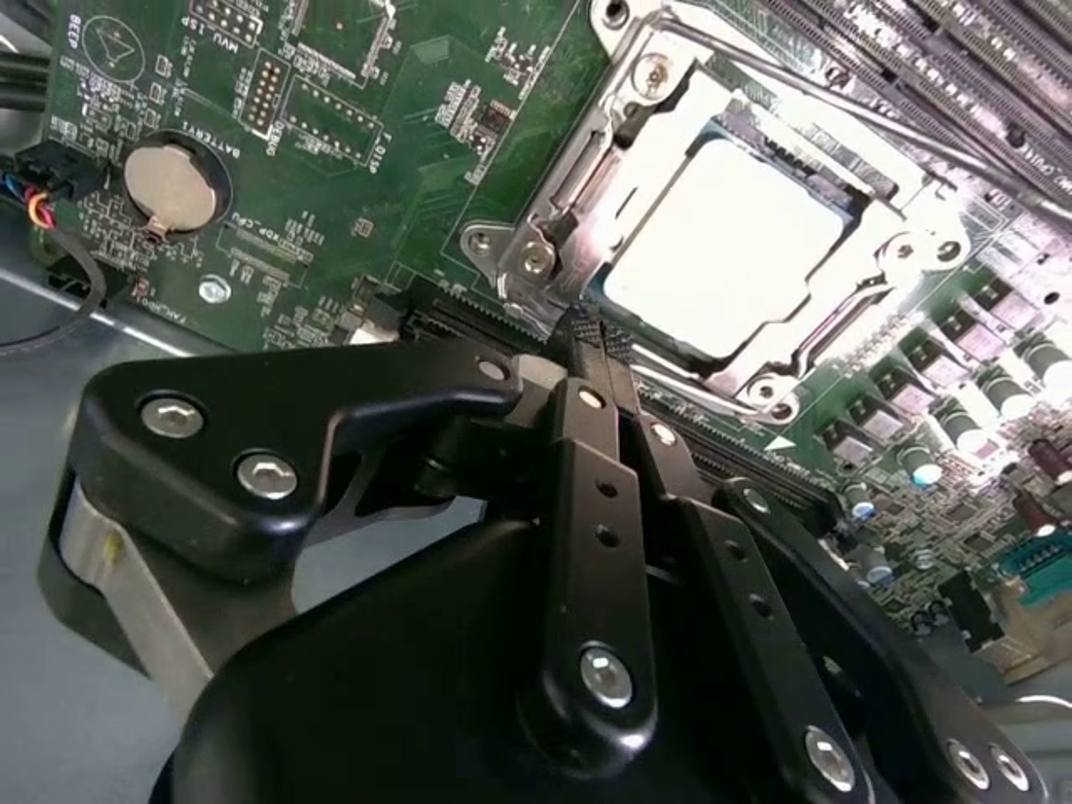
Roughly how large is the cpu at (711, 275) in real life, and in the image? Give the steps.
Actual span ~ 4.3 cm
Edges: (674, 337), (776, 172)
Span in pixels = sqrt((776 - 674)**2 + (337 - 172)**2) = 194 px
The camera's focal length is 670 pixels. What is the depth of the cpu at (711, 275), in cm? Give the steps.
Depth = focal length * actual span / span in pixels = 670 * 4.3 / 194 = 14.9 cm
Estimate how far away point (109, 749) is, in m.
0.26
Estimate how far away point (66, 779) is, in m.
0.25
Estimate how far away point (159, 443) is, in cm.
6.9
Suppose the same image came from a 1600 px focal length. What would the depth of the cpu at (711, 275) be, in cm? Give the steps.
Depth = focal length * actual span / span in pixels = 1600 * 4.3 / 194 = 35.5 cm
